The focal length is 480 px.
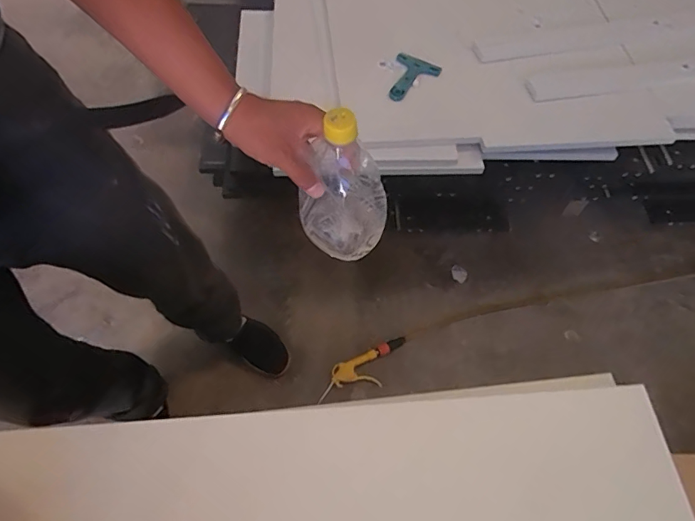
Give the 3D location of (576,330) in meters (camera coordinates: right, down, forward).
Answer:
(0.607, 0.185, 1.226)

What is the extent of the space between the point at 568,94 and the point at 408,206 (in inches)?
17.33

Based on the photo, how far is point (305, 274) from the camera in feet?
4.25

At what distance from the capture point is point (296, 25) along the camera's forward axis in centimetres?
115.2

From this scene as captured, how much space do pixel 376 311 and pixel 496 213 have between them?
398mm

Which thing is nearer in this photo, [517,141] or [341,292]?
[517,141]

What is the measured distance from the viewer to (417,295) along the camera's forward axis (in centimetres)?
126.9

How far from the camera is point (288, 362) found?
3.759ft

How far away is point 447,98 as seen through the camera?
1042mm

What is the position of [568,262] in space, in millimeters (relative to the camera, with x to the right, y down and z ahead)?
(626, 6, 1310)

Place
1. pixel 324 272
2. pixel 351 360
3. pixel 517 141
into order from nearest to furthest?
pixel 517 141, pixel 351 360, pixel 324 272

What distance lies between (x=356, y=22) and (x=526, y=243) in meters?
0.74

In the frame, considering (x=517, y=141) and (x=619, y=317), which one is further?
(x=619, y=317)

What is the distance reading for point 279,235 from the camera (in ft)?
4.40

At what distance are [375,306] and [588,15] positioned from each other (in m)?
0.90

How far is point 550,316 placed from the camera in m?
1.25

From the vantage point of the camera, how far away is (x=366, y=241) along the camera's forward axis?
1.796 ft

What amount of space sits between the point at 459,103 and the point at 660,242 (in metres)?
0.78

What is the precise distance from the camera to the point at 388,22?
1.09m

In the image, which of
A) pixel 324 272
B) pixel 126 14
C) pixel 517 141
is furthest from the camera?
pixel 324 272

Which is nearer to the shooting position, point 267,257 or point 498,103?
point 498,103

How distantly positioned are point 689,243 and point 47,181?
1.53 metres

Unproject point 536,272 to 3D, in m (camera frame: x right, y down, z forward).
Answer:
(0.531, 0.034, 1.304)
